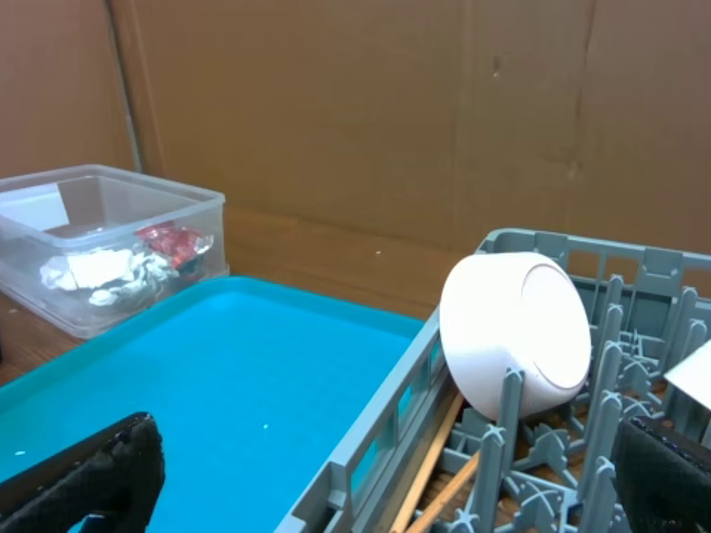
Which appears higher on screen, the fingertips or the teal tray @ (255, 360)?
The teal tray @ (255, 360) is higher in the photo.
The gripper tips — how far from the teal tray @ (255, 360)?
Around 365 millimetres, I'd say.
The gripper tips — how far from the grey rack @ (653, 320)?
Around 422 millimetres, I'd say.
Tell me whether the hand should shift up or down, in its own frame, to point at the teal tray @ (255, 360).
You'd move down.
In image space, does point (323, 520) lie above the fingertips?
No.
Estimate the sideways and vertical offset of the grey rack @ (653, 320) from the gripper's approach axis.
Go 242 millimetres right and 158 millimetres down.
